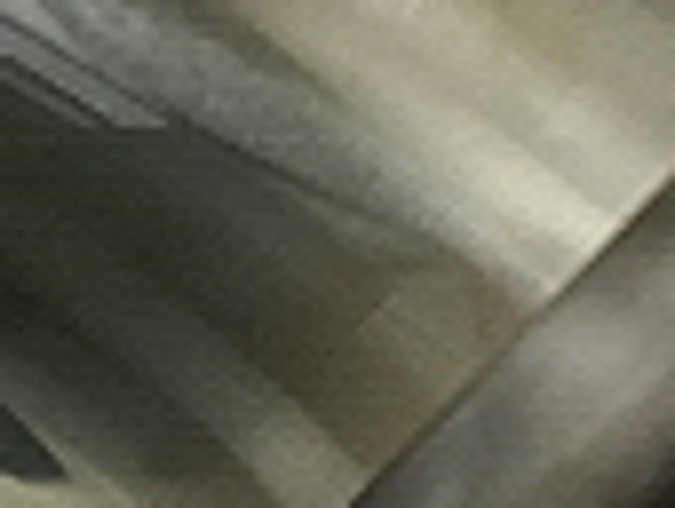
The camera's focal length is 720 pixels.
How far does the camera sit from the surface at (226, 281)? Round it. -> around 0.16 meters
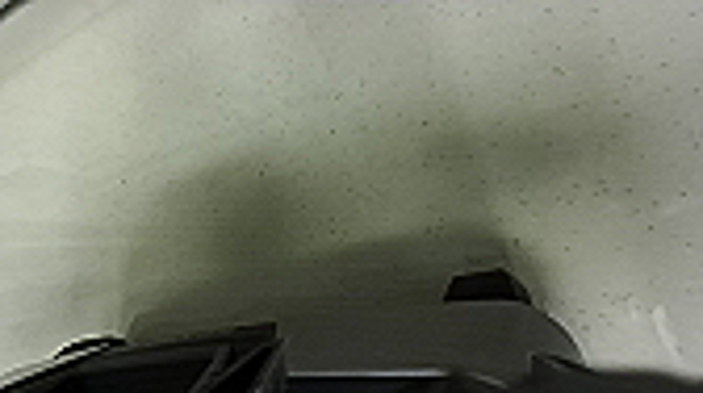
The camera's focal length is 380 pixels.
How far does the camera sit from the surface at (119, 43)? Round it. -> around 0.75 meters
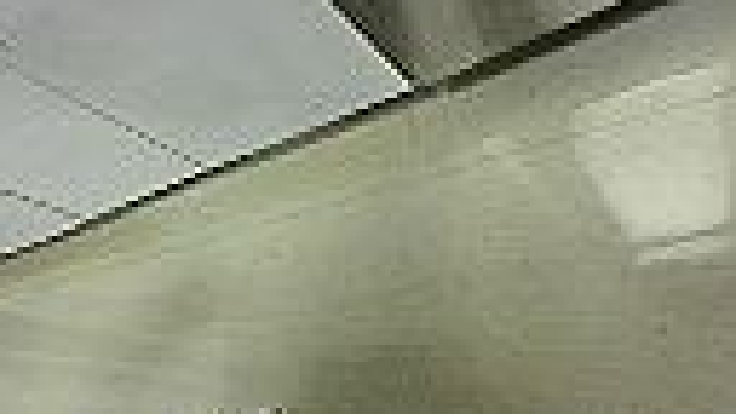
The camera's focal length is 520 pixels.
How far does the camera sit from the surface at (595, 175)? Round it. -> around 0.68 meters
